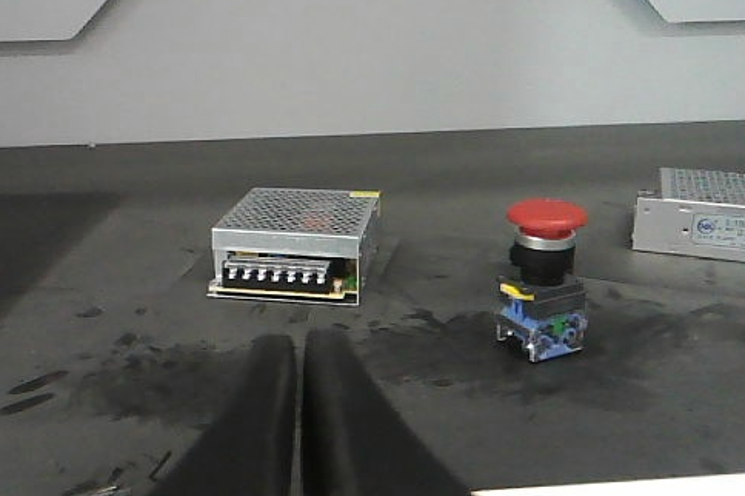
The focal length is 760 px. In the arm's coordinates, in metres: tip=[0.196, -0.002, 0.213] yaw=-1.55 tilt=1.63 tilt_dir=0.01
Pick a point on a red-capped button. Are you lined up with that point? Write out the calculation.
Red-capped button: pixel (541, 217)
Where the gripper would land, going straight down: below the picture
Error right in the picture ~ 0.125 m
Error up in the picture ~ 0.249 m
Picture right, in the arm's axes = (cos(yaw), sin(yaw)) = (cos(-1.55), sin(-1.55)) = (0.021, -1.000)
Picture up, in the arm's axes = (-sin(yaw), cos(yaw)) = (1.000, 0.021)
Move = error right * picture right + error up * picture up = 0.125 * (0.021, -1.000) + 0.249 * (1.000, 0.021) = (0.252, -0.120) m
Target = tip + move = (0.196, -0.002) + (0.252, -0.120) = (0.448, -0.122) m
Distance to move = sqrt(0.252**2 + (-0.120)**2) = 0.279 m
Lined up (within 0.02 m)? 0.279 >= 0.02, so no
